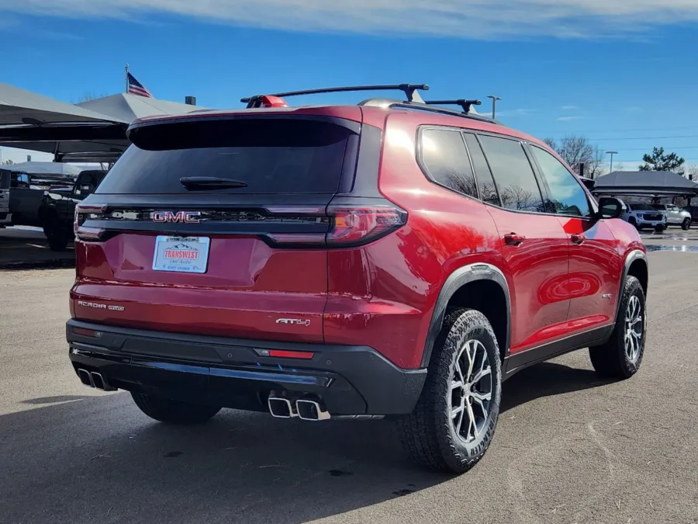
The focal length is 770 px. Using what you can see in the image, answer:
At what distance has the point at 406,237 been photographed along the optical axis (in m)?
3.46

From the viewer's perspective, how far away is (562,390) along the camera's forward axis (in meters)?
5.73

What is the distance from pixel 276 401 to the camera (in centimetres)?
335

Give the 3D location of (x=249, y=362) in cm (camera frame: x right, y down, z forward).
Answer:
(-43, 43, 333)

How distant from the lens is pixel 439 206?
3.77m

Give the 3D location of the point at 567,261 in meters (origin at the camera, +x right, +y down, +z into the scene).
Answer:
(1.41, -0.01, 4.98)

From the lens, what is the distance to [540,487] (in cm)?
371

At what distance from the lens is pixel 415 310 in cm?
346

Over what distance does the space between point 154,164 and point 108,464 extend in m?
1.56

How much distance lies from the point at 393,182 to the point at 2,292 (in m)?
8.82

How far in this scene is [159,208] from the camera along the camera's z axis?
3627mm

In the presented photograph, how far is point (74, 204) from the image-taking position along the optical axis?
17.0m

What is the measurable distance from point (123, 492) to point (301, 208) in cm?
157

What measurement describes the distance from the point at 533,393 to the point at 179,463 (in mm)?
2737

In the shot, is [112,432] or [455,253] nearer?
[455,253]

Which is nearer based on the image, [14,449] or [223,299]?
[223,299]

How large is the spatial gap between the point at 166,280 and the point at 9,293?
8104mm

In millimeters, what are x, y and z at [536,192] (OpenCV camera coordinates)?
(1197, -441, 4914)

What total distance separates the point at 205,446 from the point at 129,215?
141cm

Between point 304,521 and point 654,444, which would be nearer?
point 304,521

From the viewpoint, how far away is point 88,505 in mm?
3424
